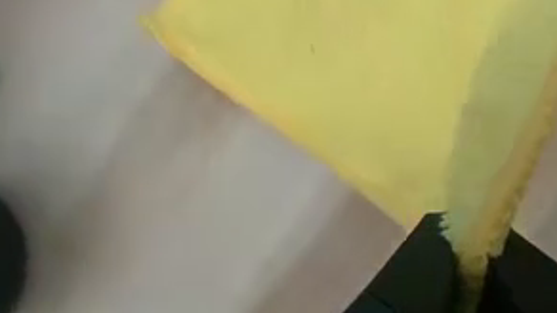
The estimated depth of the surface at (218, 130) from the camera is 286 millimeters.
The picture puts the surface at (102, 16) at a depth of 295 millimeters.
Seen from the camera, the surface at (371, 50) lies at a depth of 257 millimeters.
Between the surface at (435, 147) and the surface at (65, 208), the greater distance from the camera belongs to the surface at (65, 208).
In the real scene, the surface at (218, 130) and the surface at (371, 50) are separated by 78 millimeters, point to point.
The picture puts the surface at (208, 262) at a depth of 293 millimeters.
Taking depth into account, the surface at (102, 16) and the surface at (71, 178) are 76 millimeters apart.
